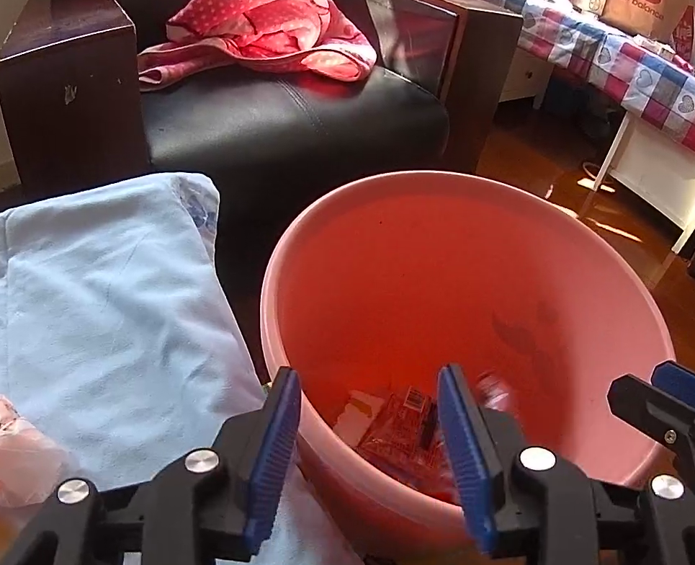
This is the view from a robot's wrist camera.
How far is the checkered-cloth table from where the picture was taken? In inches, please. Just the number.
38

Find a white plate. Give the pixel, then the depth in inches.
Not in frame.

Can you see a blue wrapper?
No.

